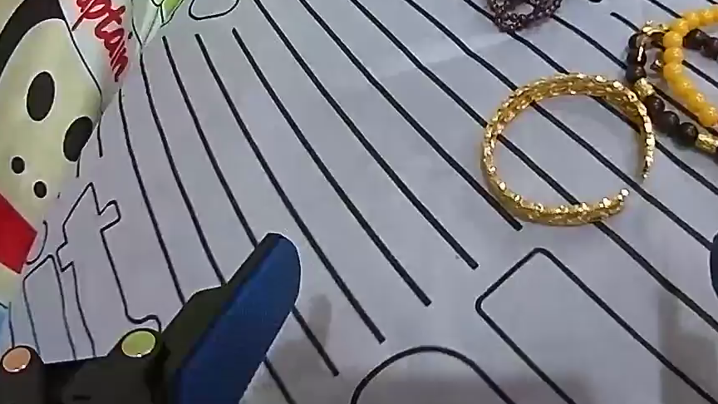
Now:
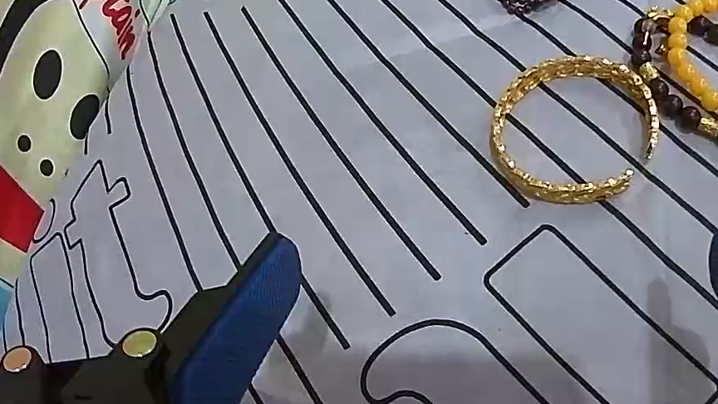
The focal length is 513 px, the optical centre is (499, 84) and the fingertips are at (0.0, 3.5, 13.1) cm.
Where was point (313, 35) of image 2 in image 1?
[303, 56]
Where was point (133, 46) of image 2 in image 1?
[125, 68]
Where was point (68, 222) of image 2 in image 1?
[60, 244]
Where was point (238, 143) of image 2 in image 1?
[227, 167]
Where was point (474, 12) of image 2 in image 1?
[465, 30]
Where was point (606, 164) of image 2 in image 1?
[600, 184]
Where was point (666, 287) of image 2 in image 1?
[663, 309]
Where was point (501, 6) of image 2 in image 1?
[492, 24]
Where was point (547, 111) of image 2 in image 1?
[539, 131]
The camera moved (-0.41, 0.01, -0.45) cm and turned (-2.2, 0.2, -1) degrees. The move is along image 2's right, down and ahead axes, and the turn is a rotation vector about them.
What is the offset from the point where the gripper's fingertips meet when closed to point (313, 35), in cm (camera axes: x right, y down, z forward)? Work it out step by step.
Match in image 1: (303, 56)
Lens distortion: too large to triangulate
Estimated depth ≈ 22.1 cm
Right of the camera ≈ -8.4 cm
Down from the camera ≈ -2.2 cm
Offset = (right, down, depth) − fingertips = (-8.4, -2.2, 22.1) − (0.0, 3.5, 13.1) = (-8.4, -5.7, 9.0) cm
Between the fingers? no
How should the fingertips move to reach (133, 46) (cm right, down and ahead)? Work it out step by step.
Match in image 1: (125, 68)
Lens distortion: too large to triangulate
Estimated depth ≈ 25.0 cm
Right of the camera ≈ -22.0 cm
Down from the camera ≈ -2.3 cm
Offset = (right, down, depth) − fingertips = (-22.0, -2.3, 25.0) − (0.0, 3.5, 13.1) = (-22.0, -5.8, 11.9) cm
Between the fingers? no
